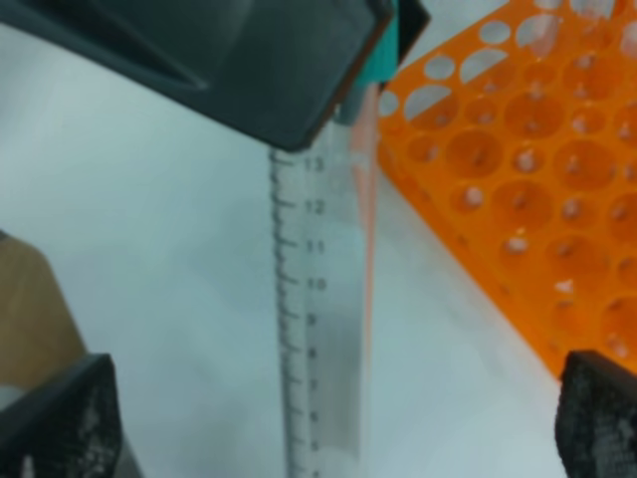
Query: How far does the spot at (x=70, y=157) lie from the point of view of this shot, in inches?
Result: About 16.3 in
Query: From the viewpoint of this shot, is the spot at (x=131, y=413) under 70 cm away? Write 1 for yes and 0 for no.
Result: 1
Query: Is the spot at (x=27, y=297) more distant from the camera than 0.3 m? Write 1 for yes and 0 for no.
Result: 1
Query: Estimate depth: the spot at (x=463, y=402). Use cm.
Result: About 30.8 cm
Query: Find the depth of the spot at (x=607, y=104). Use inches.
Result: About 11.1 in
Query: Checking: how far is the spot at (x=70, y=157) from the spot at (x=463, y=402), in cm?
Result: About 29.8 cm
